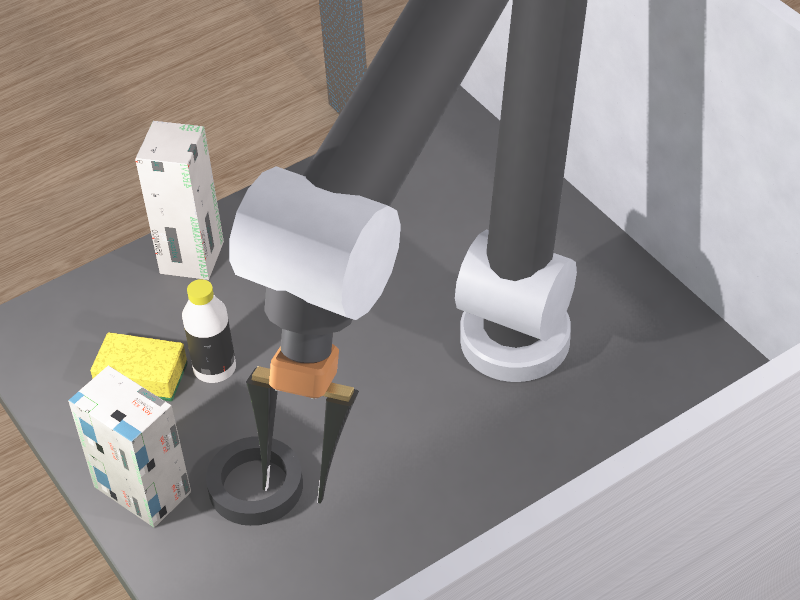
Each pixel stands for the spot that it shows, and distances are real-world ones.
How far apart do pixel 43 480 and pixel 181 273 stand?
1003mm

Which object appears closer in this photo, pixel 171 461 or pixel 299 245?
pixel 299 245

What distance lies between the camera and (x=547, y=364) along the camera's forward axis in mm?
2000

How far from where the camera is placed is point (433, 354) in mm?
2049

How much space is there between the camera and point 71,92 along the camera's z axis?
3755 mm

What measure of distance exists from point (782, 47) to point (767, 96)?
74 mm

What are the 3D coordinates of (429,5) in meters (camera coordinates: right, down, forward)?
(0.027, -0.266, 1.489)

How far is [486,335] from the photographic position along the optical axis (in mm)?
2020

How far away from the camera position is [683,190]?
2.013 m

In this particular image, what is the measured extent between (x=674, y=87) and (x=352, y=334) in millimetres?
502

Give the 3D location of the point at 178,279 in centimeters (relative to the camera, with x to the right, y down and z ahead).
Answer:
(-28.9, -2.7, 215.4)

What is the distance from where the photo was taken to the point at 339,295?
1.384 metres

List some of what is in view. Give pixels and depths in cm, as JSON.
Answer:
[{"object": "bottle", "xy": [208, 334], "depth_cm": 196.7}]

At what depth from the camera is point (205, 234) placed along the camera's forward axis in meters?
2.110

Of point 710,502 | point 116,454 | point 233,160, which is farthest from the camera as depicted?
point 233,160

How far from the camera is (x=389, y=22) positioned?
388.1cm

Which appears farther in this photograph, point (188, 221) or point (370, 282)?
point (188, 221)

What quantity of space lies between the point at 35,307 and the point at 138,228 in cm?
132.8
